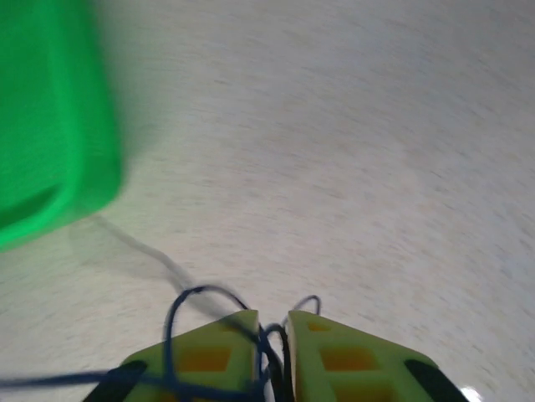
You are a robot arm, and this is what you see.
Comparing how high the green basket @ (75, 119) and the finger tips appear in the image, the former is higher.
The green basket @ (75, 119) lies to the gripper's left.
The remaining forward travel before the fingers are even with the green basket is 211 millimeters.
